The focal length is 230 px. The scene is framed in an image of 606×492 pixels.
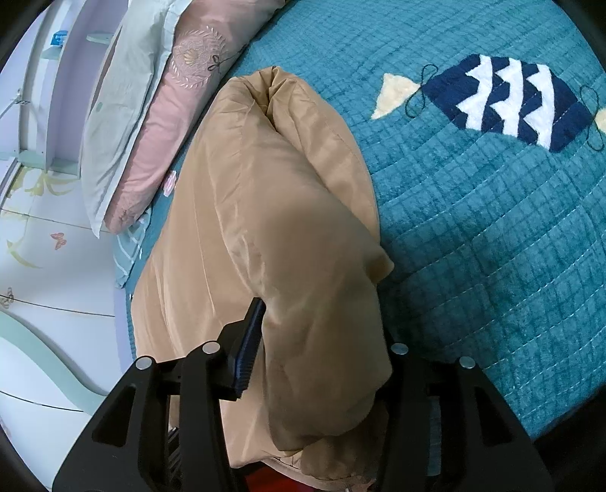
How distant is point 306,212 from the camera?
92 mm

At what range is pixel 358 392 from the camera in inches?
2.49

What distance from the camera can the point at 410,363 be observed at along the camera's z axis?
0.220 feet

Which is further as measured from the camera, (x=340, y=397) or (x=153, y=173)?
(x=153, y=173)

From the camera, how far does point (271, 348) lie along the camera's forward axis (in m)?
0.076

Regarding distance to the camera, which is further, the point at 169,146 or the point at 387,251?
the point at 169,146

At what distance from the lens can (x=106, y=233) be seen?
2.605ft

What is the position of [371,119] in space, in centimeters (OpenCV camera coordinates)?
(4.1, -7.8, 12.2)

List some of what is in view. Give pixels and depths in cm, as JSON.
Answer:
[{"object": "bedspread", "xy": [473, 246], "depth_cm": 8.0}, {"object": "tan garment", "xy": [303, 246], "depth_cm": 8.6}]

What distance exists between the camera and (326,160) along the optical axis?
4.94 inches

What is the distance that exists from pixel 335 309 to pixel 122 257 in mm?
974

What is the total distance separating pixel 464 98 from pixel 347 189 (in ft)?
0.280

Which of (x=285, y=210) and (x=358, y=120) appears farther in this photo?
(x=358, y=120)

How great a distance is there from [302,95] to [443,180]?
120 millimetres

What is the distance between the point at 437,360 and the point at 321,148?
0.417 ft

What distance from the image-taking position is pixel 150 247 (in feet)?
1.781

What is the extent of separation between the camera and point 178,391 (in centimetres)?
6.4

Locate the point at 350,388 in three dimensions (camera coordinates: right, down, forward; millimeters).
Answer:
(15, 45, 64)
